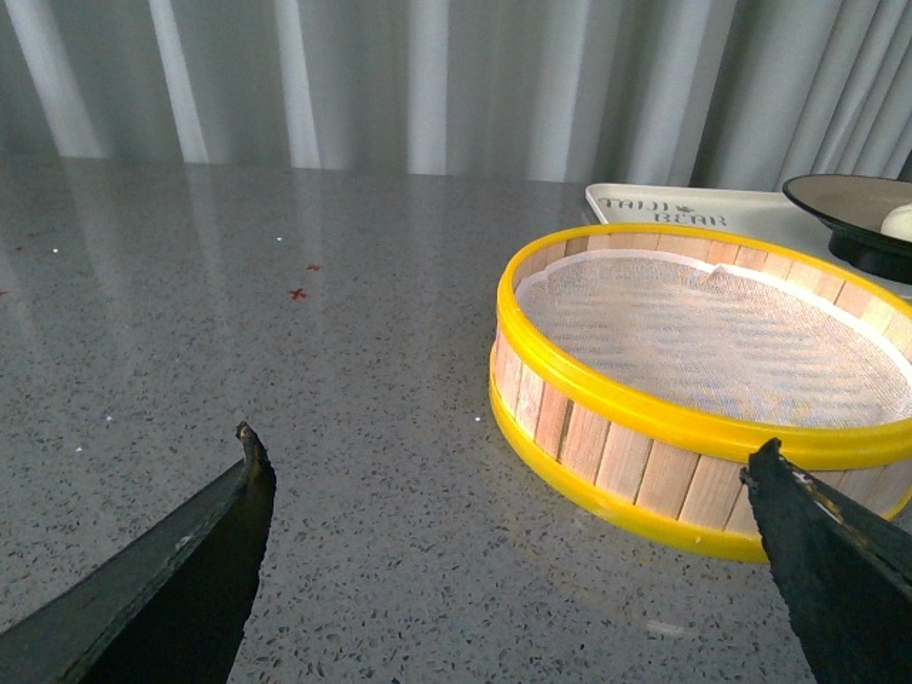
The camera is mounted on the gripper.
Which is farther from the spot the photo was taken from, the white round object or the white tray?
The white tray is the more distant one.

